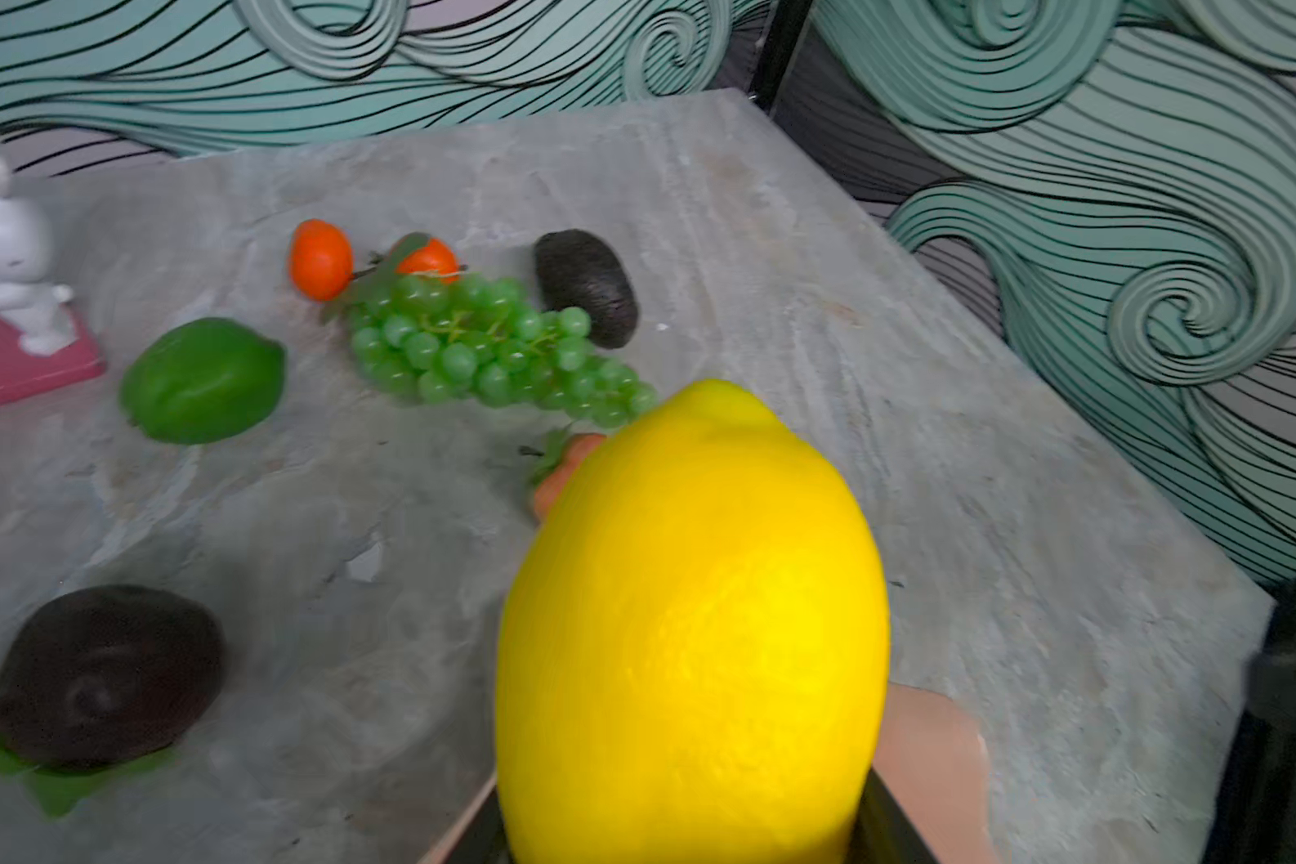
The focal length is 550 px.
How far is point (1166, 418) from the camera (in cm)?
52.6
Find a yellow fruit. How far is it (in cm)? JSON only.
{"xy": [694, 667], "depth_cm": 6.9}
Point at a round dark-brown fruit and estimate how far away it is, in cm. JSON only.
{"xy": [111, 673], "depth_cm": 18.4}
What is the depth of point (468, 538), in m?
0.29
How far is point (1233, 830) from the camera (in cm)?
33.6
